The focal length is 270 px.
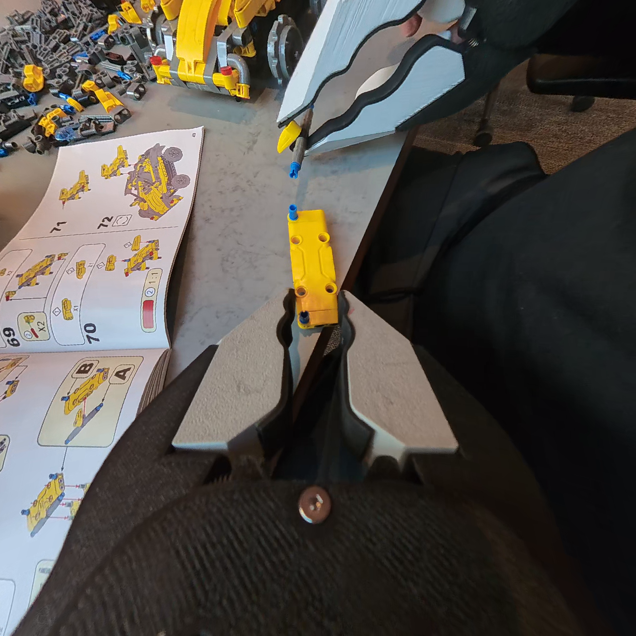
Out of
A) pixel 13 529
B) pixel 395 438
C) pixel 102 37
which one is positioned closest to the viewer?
pixel 395 438

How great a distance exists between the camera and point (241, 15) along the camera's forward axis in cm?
18.3

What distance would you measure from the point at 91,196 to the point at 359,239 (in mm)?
209

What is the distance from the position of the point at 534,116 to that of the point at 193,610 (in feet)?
5.098

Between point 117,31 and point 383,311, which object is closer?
point 383,311

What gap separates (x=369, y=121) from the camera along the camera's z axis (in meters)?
0.161

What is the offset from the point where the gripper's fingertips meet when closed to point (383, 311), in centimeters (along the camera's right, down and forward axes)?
(6.0, 0.9, 9.2)

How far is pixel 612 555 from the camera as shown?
93 millimetres

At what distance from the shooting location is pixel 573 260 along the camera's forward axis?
0.119 m

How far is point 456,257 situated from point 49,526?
277 mm

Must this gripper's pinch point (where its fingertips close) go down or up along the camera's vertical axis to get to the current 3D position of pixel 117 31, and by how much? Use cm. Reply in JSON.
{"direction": "up", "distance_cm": 27.4}

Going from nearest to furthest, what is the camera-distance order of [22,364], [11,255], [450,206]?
[22,364] < [11,255] < [450,206]

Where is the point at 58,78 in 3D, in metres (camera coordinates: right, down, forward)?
(-0.253, -0.234, 0.260)

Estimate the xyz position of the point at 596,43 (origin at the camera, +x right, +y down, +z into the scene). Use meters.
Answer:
(0.210, -0.207, 0.202)

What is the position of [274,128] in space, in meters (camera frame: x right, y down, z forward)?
(-0.034, -0.149, 0.209)

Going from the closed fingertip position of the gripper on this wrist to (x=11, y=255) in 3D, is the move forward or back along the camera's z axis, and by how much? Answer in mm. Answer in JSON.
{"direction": "forward", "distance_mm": 26}

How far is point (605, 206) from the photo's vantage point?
0.391 feet

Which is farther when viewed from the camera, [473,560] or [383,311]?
[383,311]

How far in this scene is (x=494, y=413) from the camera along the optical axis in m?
0.137

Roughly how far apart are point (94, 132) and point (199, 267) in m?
0.174

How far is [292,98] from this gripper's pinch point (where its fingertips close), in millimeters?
115

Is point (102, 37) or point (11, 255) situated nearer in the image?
point (11, 255)

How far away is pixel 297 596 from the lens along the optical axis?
1.56 inches

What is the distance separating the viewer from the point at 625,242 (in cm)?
10.5

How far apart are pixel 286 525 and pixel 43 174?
322 mm

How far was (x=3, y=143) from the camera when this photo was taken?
0.232m

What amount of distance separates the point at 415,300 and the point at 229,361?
0.188m
